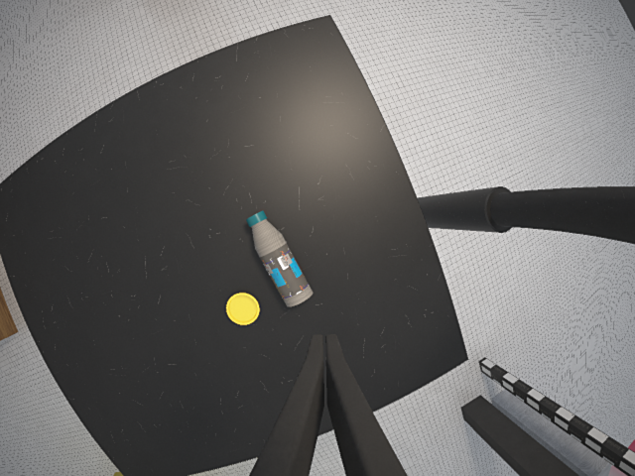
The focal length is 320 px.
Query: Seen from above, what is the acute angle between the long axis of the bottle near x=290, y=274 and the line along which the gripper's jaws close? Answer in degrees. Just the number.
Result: 64
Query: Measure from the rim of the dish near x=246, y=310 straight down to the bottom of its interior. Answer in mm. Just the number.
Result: 7
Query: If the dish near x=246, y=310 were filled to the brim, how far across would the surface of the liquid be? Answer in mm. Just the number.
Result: 48
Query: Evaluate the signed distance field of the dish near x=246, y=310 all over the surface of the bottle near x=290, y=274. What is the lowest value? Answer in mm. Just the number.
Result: 42
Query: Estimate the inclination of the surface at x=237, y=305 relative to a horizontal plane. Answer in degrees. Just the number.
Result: 0
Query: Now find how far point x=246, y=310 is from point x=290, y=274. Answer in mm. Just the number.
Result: 107
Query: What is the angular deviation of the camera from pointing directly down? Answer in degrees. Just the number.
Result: 8
